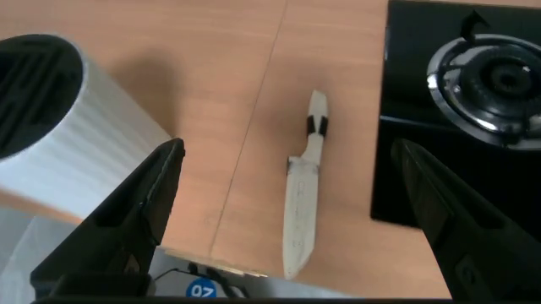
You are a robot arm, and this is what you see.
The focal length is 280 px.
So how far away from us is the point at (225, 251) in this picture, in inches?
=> 14.5 in from the camera.
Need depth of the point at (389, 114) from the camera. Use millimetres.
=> That's 442 mm.
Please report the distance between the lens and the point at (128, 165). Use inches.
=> That's 12.2 in.
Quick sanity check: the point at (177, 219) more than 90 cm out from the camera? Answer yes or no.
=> No
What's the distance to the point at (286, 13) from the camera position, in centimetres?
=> 56.3 cm from the camera.
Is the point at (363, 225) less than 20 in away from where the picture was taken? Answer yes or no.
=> Yes
